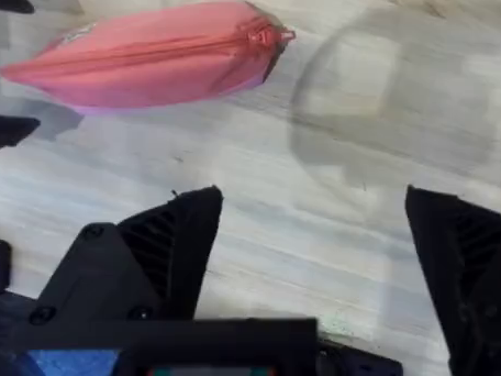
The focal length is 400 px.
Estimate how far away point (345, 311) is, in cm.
47.5
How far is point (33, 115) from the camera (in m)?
0.436
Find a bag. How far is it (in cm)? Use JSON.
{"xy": [143, 55], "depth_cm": 32.2}
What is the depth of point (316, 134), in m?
0.415
